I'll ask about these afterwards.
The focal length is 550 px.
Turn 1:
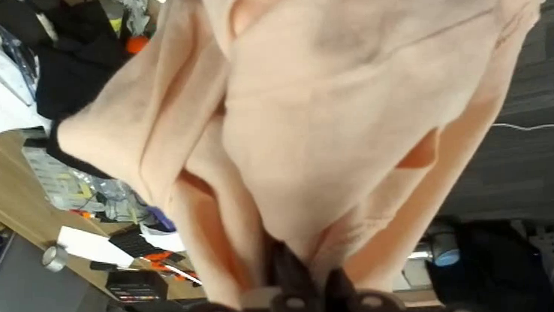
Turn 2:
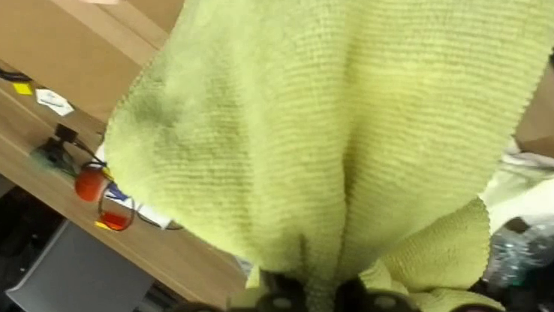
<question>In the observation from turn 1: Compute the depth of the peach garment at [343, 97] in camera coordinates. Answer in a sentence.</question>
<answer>Looking through the camera, the peach garment at [343, 97] is about 15 cm away.</answer>
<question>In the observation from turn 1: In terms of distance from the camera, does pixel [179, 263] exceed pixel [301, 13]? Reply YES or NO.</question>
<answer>YES</answer>
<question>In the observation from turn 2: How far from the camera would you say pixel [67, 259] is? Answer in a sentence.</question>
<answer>In camera coordinates, pixel [67, 259] has a depth of 159 cm.</answer>
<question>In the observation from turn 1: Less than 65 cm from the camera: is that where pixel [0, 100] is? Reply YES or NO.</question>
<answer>NO</answer>
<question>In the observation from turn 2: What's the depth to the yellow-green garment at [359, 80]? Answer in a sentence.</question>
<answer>The depth at the yellow-green garment at [359, 80] is 14 cm.</answer>
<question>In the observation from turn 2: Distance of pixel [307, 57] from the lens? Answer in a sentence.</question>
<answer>The camera sees pixel [307, 57] at a depth of 14 cm.</answer>
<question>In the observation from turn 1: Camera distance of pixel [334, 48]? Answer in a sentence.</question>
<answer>Pixel [334, 48] has a depth from the camera of 14 cm.</answer>
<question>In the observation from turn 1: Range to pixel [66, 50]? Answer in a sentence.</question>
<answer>Looking through the camera, pixel [66, 50] is about 102 cm away.</answer>
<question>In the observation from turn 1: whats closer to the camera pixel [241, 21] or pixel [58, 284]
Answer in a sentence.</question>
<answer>For pixel [241, 21] versus pixel [58, 284], closer to the camera is pixel [241, 21].</answer>
